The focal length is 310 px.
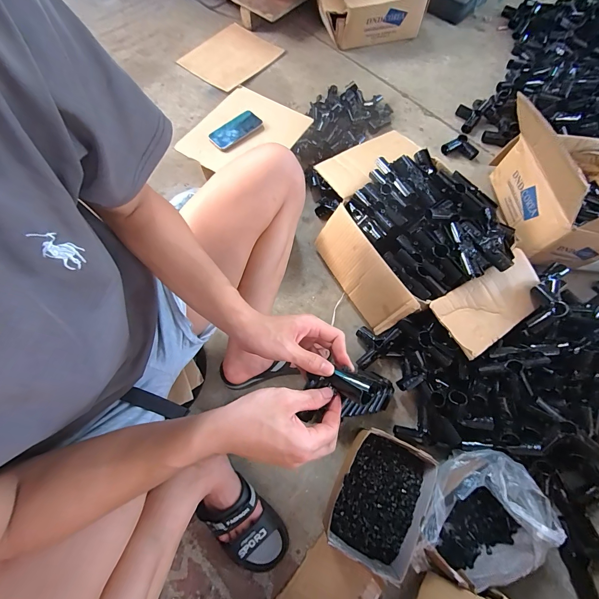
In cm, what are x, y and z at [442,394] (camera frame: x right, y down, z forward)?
(28.2, 18.7, 60.9)

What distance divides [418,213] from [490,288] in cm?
22.6

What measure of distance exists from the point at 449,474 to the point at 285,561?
35.8 cm

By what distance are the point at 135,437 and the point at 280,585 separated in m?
0.492

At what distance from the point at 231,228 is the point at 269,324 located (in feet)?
0.732

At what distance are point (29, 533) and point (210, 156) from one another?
2.606ft

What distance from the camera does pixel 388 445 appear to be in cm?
63.5

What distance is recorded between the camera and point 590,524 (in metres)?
0.618

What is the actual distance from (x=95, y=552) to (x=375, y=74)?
141.8cm

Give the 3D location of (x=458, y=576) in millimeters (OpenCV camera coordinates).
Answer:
(268, 466, 520)

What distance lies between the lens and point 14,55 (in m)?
0.175

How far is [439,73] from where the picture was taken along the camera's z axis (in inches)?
43.43

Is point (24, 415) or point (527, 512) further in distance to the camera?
point (527, 512)

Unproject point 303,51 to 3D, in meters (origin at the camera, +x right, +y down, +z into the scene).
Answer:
(0.015, -0.925, 1.151)

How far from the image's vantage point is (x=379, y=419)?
0.695 metres

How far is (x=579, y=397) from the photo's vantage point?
1.986ft

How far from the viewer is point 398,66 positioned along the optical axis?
1120mm

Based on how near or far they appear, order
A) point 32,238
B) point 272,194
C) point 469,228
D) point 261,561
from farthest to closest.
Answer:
point 469,228 > point 261,561 > point 272,194 > point 32,238

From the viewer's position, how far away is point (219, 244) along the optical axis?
52.4cm

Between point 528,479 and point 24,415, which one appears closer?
point 24,415

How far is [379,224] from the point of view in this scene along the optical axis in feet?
2.303

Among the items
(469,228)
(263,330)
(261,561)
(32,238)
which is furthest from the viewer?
(469,228)
